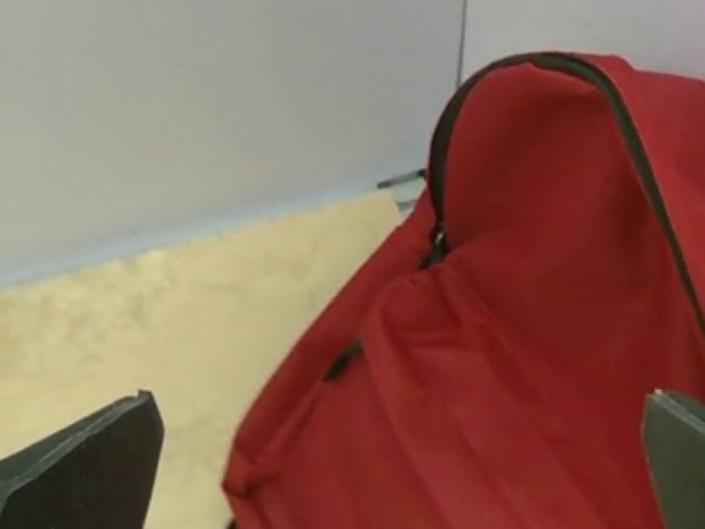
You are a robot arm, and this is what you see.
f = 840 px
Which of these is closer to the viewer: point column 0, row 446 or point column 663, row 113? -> Point column 663, row 113
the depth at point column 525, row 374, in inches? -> Approx. 14.5in
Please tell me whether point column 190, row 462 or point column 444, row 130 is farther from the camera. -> Point column 190, row 462
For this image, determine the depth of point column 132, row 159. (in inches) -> Approx. 24.9in
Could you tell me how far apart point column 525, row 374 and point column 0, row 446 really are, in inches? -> Approx. 16.2in
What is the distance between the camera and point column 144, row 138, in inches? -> Approx. 24.4in
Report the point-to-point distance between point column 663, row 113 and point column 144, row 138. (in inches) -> Approx. 16.9in
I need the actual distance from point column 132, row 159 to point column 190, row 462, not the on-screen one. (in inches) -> Approx. 8.7in
